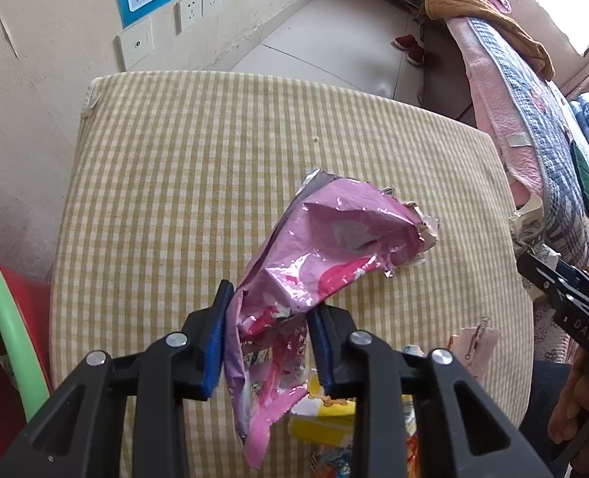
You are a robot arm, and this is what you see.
The range from the camera to the surface at (302, 176) is 23 cm.
Looking through the camera, the surface at (130, 263) is about 17 cm away.
Along the camera's viewing axis, the surface at (175, 121) is 21 cm out.
Comparing how far the surface at (414, 275) and the surface at (134, 257) are from the camera, the farther is the surface at (414, 275).
From the lens, the surface at (183, 128) is about 21 cm away.
Seen from the camera, the surface at (72, 33) lies at a depth of 21 cm.
distance from the surface at (414, 275) to the surface at (72, 33) is roughly 53 cm
